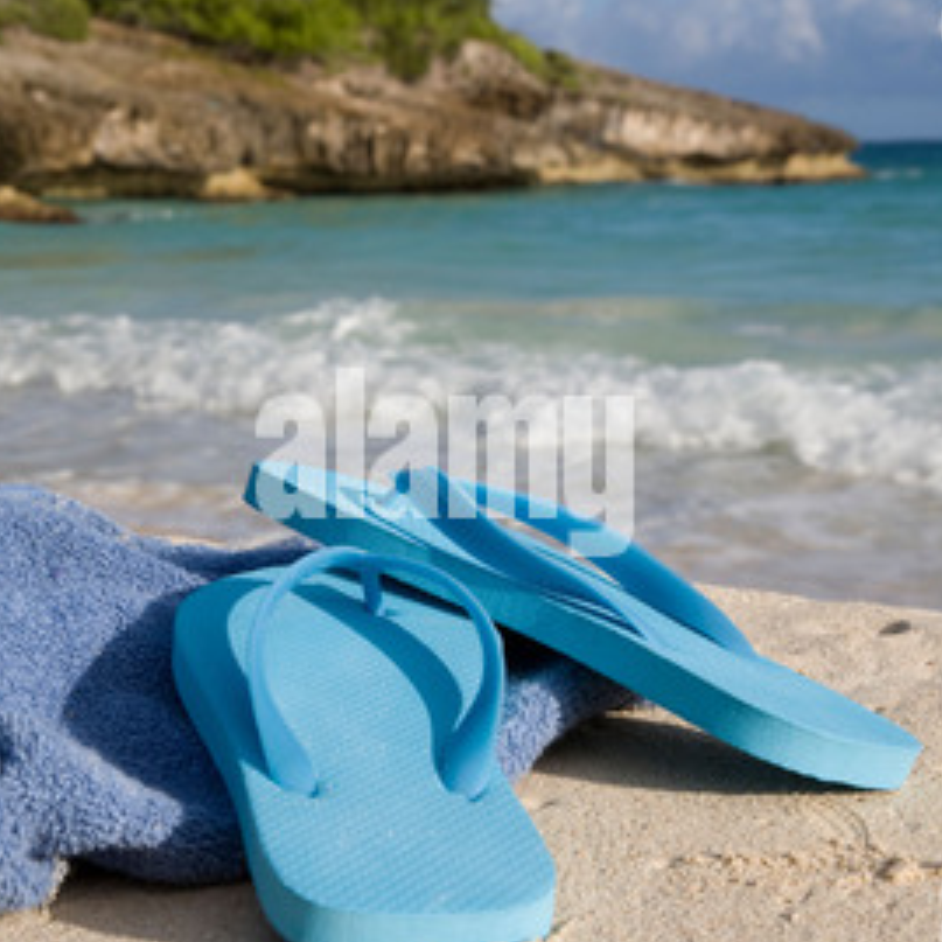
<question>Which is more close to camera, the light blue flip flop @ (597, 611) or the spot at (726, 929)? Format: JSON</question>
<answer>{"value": "spot at (726, 929)"}</answer>
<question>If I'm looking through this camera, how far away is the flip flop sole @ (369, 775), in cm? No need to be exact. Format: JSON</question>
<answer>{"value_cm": 73}</answer>
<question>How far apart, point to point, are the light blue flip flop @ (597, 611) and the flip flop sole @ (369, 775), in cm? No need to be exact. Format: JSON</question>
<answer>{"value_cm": 14}</answer>
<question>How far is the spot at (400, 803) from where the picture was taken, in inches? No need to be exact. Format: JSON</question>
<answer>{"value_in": 28}</answer>
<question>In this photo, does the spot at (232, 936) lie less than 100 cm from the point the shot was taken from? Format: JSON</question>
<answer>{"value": true}</answer>
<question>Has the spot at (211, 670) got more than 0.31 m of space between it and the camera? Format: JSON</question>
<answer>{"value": true}</answer>
